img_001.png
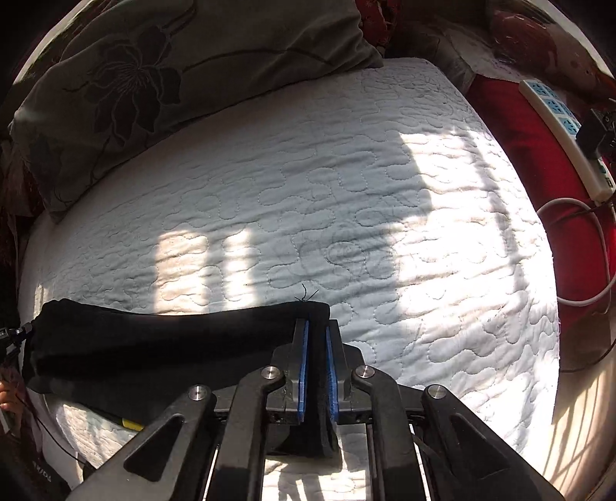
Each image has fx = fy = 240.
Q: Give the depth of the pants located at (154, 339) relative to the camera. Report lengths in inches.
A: 5.7
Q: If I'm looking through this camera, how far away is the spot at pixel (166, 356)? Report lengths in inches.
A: 5.7
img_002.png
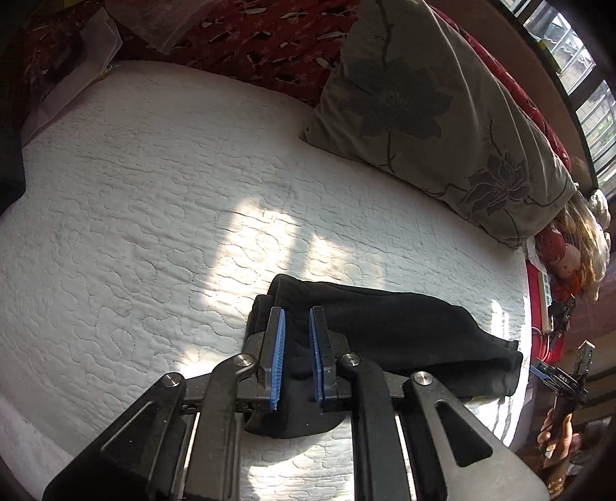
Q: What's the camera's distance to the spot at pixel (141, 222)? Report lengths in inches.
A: 7.5
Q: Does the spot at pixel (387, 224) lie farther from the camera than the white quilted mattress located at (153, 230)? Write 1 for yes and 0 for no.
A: 1
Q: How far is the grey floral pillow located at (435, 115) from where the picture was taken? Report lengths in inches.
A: 10.0
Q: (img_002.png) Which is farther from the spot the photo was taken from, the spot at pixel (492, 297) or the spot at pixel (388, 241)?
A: spot at pixel (492, 297)
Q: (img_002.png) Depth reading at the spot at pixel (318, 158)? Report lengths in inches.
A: 11.7
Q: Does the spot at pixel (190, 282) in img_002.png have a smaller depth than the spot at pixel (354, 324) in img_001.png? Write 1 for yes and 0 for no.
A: 0
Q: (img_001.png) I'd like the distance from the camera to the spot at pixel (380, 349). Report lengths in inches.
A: 5.1
